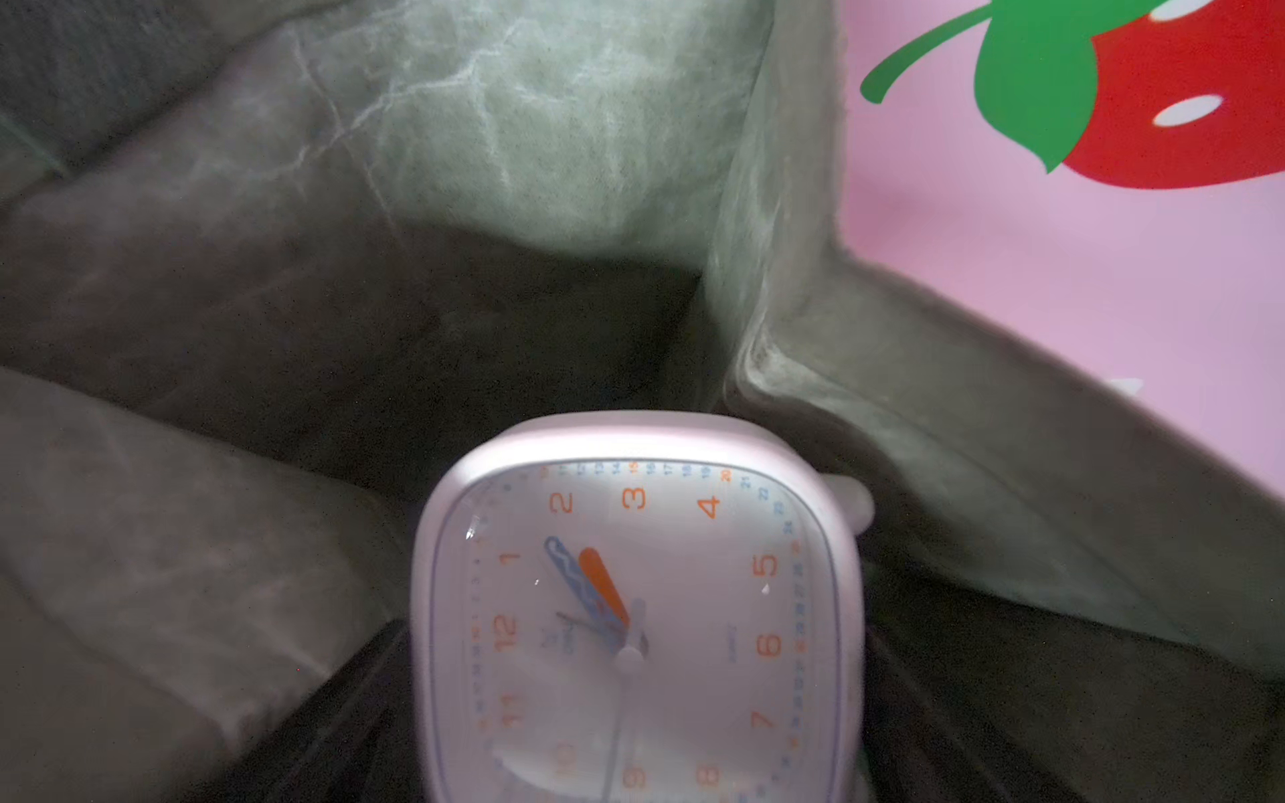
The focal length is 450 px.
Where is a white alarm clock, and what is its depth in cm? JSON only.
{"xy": [636, 581], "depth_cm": 9.3}
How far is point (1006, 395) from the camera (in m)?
0.069
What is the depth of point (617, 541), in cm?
9.3
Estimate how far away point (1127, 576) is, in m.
0.081
